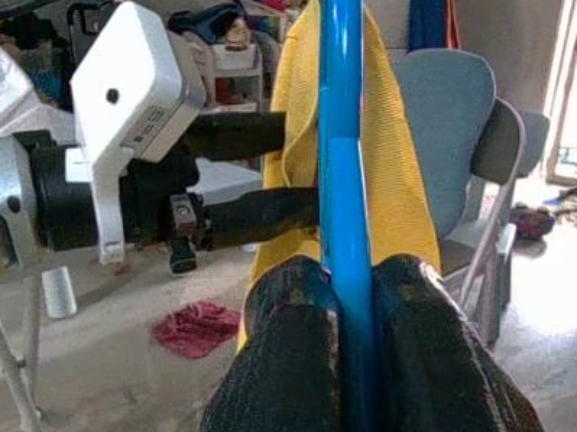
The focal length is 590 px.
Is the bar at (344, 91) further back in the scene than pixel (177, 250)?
no
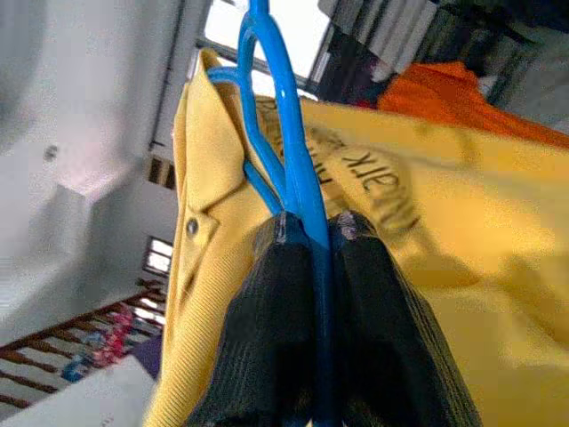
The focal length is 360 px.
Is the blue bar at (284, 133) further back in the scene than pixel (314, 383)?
yes
